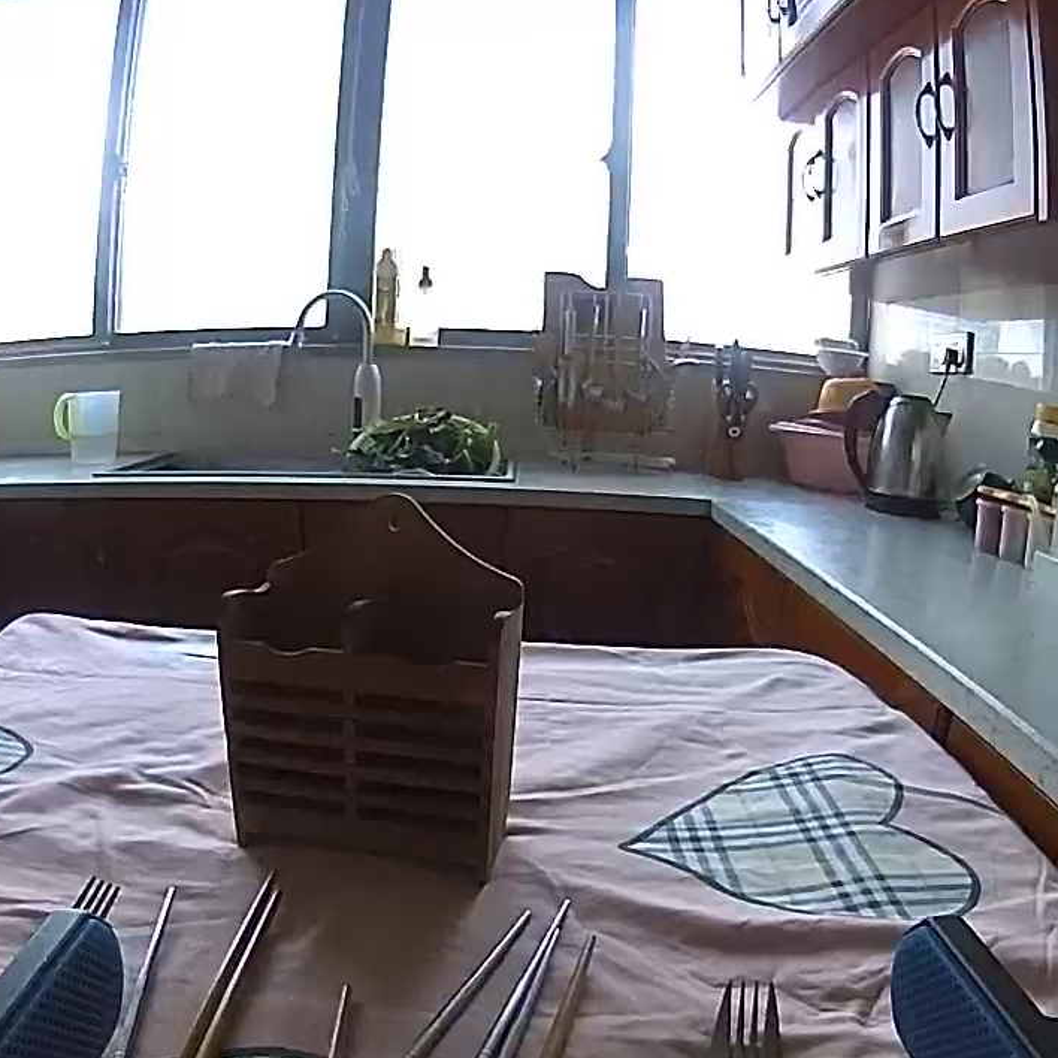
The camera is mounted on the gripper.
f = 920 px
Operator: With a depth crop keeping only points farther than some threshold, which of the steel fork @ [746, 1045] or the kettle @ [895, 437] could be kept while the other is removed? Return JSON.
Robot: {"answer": "the kettle"}
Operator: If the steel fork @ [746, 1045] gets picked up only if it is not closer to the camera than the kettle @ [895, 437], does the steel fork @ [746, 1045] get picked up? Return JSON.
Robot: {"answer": "no"}
